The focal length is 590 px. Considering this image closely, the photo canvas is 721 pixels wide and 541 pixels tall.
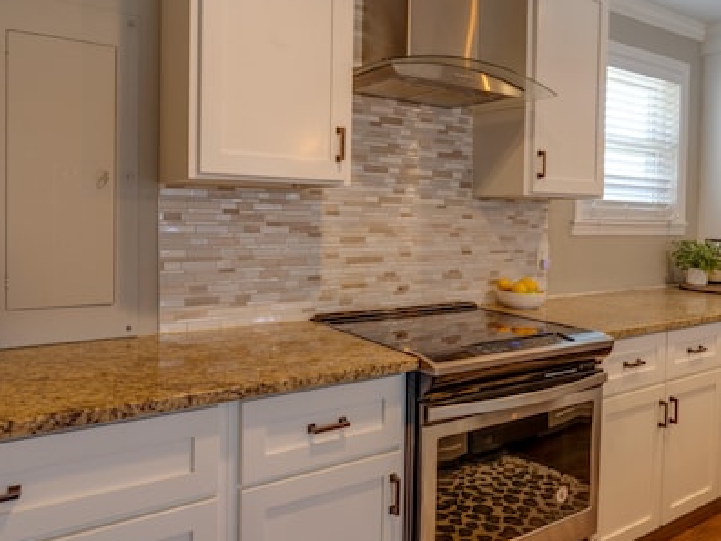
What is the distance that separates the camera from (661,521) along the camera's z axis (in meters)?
2.35

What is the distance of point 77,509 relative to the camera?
123 cm

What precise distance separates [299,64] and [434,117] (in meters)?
0.79

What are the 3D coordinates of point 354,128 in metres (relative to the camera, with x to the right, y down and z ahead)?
(-0.02, -0.52, 2.13)

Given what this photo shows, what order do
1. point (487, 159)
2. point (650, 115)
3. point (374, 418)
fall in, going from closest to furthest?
point (374, 418) < point (487, 159) < point (650, 115)

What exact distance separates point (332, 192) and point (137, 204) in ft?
2.13

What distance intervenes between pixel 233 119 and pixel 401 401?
34.7 inches

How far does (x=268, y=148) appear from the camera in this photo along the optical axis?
5.43ft

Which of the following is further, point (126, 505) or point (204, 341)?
point (204, 341)

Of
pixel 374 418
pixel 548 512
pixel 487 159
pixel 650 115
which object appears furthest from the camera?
pixel 650 115

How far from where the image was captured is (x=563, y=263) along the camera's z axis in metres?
2.85

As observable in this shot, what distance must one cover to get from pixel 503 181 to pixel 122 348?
1476mm

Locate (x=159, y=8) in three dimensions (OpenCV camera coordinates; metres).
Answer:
(-0.60, -0.78, 1.76)

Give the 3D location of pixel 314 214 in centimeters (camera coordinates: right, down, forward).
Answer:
(-16, -20, 207)

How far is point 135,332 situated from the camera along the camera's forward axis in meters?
1.81

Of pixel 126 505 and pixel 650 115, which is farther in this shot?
pixel 650 115

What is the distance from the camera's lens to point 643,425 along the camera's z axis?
2.22 m

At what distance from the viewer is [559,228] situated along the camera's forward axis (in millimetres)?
2805

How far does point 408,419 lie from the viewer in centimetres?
163

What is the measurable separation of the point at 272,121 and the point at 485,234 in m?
1.19

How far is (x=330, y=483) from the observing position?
4.99 feet

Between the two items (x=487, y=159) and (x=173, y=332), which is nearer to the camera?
(x=173, y=332)

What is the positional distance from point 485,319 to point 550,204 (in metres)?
0.87
